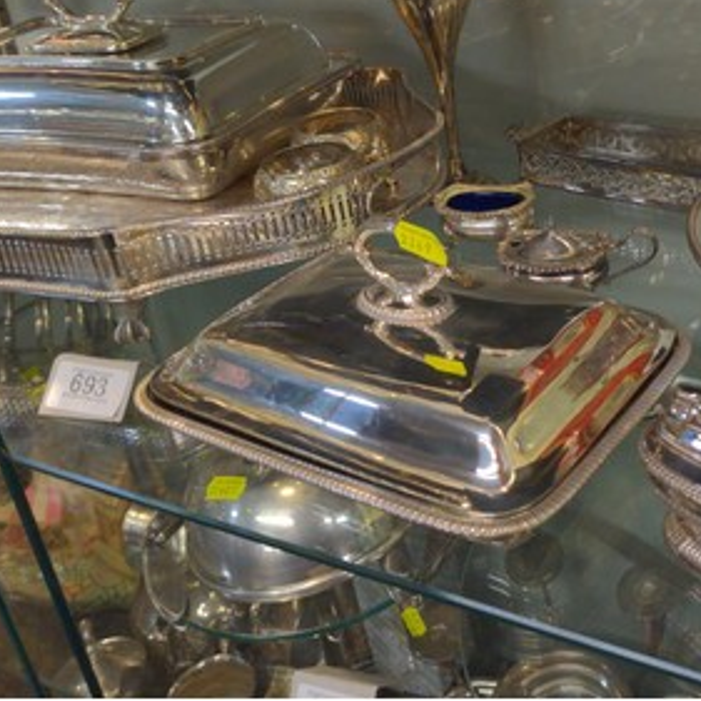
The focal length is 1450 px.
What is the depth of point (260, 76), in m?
0.840
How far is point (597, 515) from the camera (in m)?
0.680
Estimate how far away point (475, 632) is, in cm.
72.7
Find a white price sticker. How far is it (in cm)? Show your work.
Location: (88, 387)
Endpoints: (43, 395), (133, 382)
Span in the image = sqrt((133 - 43)^2 + (395 - 382)^2) = 91 px
True span: about 5.1 cm
Distance from the camera = focal length * true span / span in the image = 1450 * 5.1 / 91 = 81.3 cm
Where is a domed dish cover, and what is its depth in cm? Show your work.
Location: (422, 387)
Endpoints: (148, 377), (657, 397)
Span in the image = sqrt((657 - 148)^2 + (397 - 377)^2) = 509 px
True span: about 24.0 cm
Distance from the camera = focal length * true span / span in the image = 1450 * 24.0 / 509 = 68.4 cm
